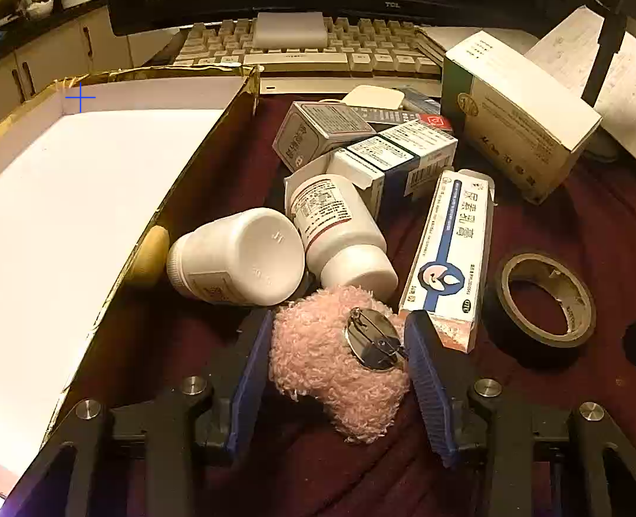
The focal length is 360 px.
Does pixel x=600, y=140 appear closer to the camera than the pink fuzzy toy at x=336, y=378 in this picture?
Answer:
No
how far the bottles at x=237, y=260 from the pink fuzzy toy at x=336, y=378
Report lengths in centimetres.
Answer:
Approx. 5.0 cm
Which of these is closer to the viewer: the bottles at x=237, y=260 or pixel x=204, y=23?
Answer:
The bottles at x=237, y=260
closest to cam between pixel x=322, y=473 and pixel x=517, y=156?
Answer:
Pixel x=322, y=473
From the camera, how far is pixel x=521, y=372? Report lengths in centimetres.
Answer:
Approx. 13.2 cm
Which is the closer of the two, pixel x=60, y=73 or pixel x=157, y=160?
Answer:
Pixel x=157, y=160
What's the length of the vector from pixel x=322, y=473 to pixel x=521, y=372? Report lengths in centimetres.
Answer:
Approx. 9.1 cm
